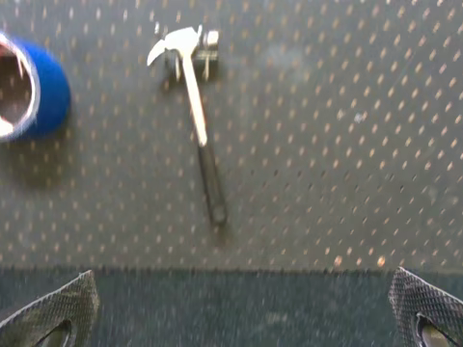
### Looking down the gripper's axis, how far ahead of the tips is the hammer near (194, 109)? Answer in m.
around 0.232 m

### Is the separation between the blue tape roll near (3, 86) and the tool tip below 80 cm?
yes

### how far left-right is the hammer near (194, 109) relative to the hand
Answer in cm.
left 5.4 cm

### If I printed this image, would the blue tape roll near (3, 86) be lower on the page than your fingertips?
no

